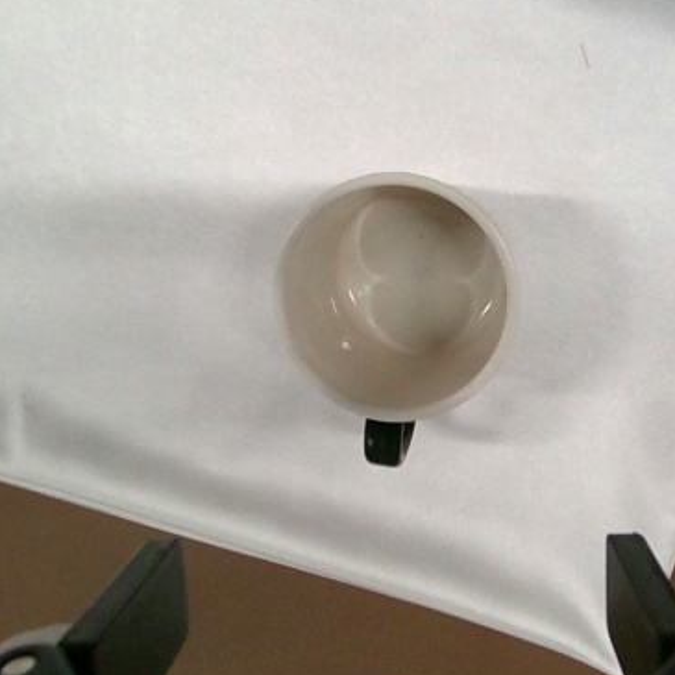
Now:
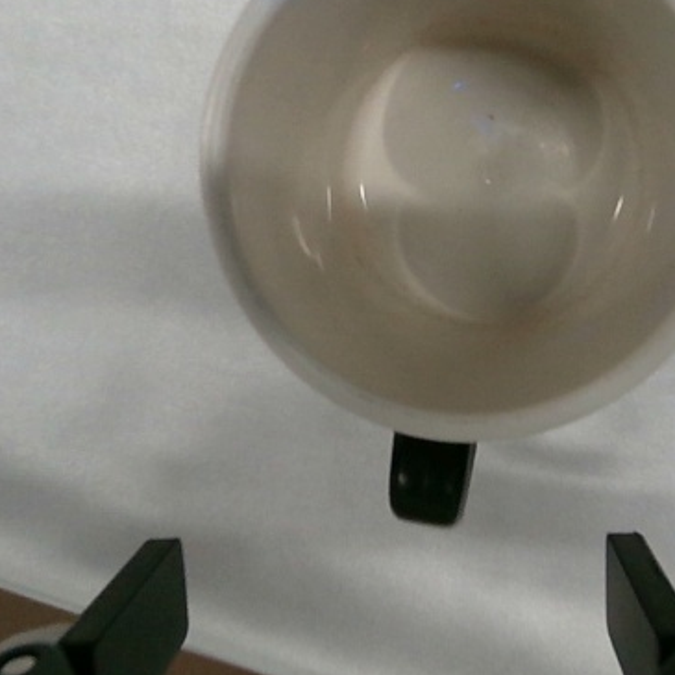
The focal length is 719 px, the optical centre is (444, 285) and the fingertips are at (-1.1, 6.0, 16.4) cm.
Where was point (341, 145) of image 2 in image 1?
[336, 253]
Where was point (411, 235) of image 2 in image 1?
[377, 304]
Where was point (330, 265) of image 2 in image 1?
[331, 327]
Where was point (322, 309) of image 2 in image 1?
[329, 356]
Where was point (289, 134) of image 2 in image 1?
[310, 263]
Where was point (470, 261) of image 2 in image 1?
[411, 319]
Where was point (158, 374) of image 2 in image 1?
[223, 386]
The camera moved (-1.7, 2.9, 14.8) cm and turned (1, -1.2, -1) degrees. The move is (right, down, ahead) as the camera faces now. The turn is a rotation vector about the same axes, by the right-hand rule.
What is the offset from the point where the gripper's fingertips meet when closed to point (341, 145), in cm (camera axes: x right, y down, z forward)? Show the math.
Match in image 1: (336, 253)
Lens distortion: small
With the camera's turn undone = (336, 253) rotated by (-1, 1.2, 1) degrees = (352, 264)
Shift in y = 264 - 145 = 119 px
Pixels from centre = 264 - 285 = -21 px
Depth = (focal length · move down - pixels from centre · move ahead) / shift = (719 · 2.9 - (-21) · 14.8) / 119 = (2085.1 - (-310.8)) / 119 = 2395.9 / 119 = 20.1 cm
Right of the camera = (x - centre x) · depth / focal length = (341 - 444) · 20.1 / 719 = -2.9 cm
Down from the camera = (y - centre y) · depth / focal length = (145 - 285) · 20.1 / 719 = -3.9 cm
From the fingertips = (right, down, depth) - fingertips = (-2.9, -3.9, 20.1) - (-1.1, 6.0, 16.4) = (-1.8, -9.9, 3.7) cm
If I closed now, would that point be between the fingertips? no
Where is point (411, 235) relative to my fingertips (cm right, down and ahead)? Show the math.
Match in image 1: (377, 304)
Lens distortion: small
With the camera's turn undone = (377, 304) rotated by (-1, 1.2, 1) degrees = (392, 315)
Shift in y = 315 - 235 = 80 px
Pixels from centre = 315 - 285 = 30 px
Depth = (focal length · move down - pixels from centre · move ahead) / shift = (719 · 2.9 - 30 · 14.8) / 80 = (2085.1 - 444) / 80 = 1641.1 / 80 = 20.5 cm
Right of the camera = (x - centre x) · depth / focal length = (411 - 444) · 20.5 / 719 = -0.9 cm
Down from the camera = (y - centre y) · depth / focal length = (235 - 285) · 20.5 / 719 = -1.4 cm
From the fingertips = (right, down, depth) - fingertips = (-0.9, -1.4, 20.5) - (-1.1, 6.0, 16.4) = (0.2, -7.4, 4.1) cm
If I closed now, would that point be between the fingertips? no
